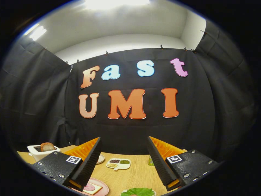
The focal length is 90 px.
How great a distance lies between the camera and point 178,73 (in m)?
0.853

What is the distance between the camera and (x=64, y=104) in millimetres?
998

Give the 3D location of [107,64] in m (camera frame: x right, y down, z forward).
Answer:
(-0.299, -0.502, 1.060)

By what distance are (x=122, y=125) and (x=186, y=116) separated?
23.40 inches

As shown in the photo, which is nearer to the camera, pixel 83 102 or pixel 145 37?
pixel 83 102

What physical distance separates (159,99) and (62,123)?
1.224 m

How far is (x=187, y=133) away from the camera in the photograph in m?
0.633

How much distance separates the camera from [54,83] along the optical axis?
895 millimetres

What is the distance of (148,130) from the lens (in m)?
0.703

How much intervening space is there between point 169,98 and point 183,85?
9.23 inches

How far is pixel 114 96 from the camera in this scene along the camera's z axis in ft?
2.841

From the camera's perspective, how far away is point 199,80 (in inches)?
30.14

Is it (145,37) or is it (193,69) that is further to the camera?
(145,37)

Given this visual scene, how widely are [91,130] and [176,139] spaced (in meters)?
0.863

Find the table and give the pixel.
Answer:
(136, 174)

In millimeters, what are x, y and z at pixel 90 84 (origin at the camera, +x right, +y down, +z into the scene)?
(-493, -187, 1008)

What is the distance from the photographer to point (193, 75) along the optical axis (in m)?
0.801
